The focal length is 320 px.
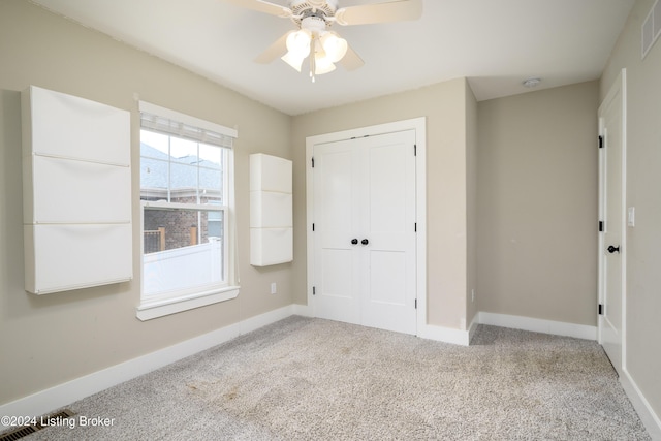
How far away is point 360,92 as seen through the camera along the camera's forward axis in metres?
3.36

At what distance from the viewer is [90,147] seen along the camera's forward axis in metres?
2.07

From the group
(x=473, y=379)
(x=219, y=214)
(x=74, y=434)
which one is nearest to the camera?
(x=74, y=434)

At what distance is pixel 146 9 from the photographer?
6.68 feet

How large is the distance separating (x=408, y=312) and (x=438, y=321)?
0.31m

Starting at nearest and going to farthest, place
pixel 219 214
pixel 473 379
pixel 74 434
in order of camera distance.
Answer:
pixel 74 434 → pixel 473 379 → pixel 219 214

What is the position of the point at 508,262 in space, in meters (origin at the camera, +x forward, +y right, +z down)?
(3.52, 1.96, 0.47)

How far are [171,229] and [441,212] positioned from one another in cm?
251

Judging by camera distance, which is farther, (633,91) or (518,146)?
(518,146)

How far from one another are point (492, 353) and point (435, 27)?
8.74 feet

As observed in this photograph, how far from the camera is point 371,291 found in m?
3.57

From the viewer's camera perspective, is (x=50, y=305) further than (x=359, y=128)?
No

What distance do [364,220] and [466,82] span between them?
170 cm

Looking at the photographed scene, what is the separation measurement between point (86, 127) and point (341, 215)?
245 cm

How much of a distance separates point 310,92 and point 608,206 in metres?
2.92

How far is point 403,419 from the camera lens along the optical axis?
1888 millimetres

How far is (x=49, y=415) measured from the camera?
1.96m

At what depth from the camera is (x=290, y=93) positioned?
3.37 m

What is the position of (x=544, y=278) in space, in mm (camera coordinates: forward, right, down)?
(3342, 2238, 604)

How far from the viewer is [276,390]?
87.4 inches

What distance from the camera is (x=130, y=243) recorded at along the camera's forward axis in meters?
2.29

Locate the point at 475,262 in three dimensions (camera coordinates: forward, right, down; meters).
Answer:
(3.50, 1.59, 0.46)

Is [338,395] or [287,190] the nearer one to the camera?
[338,395]
